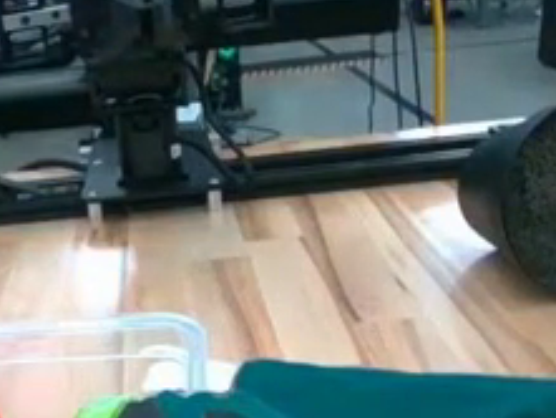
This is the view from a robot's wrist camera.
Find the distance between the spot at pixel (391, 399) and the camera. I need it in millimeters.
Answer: 429 mm
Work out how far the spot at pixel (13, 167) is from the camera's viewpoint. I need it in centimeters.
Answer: 93.0 cm
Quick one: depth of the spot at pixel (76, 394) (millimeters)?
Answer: 379 mm
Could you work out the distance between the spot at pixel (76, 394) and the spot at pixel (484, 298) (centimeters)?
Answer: 27.9 cm
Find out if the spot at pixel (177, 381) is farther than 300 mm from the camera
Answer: yes
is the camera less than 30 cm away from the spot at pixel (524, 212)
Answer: no
